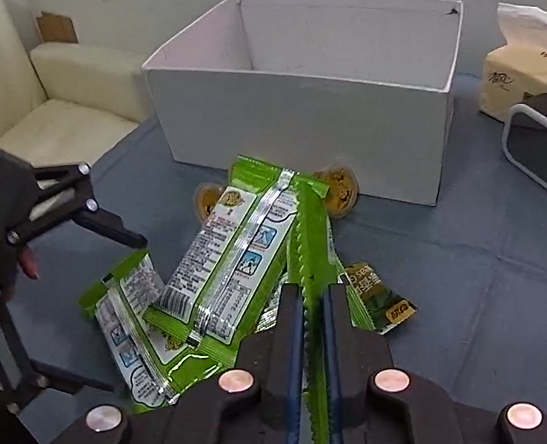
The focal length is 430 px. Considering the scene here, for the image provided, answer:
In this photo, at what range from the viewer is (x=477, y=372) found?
0.843 feet

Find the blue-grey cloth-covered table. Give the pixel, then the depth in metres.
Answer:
[524, 262], 0.304 metres

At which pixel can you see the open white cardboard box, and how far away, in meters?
(308, 117), 0.347 meters

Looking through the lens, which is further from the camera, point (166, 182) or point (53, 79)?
point (53, 79)

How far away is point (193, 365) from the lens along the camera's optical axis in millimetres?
264

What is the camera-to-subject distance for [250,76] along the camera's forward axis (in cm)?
33.9

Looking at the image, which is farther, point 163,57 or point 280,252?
point 163,57

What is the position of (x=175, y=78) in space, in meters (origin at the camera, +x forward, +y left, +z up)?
(0.374, 0.092, 0.132)

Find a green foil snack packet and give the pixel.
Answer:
(312, 262)

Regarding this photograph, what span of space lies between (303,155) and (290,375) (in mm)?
312

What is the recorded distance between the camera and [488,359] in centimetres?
26.2

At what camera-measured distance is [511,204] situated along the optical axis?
34.7cm

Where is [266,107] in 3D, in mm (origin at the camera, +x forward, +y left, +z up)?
(357, 7, 98)

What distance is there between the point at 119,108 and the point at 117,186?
705 mm

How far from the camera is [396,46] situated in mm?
460

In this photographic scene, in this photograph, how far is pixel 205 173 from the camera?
446 millimetres

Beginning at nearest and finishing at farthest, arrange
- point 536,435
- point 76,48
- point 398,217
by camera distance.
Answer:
point 536,435 < point 398,217 < point 76,48

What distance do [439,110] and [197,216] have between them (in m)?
0.240

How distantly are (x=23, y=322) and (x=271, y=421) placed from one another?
369mm

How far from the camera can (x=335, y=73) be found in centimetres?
52.4
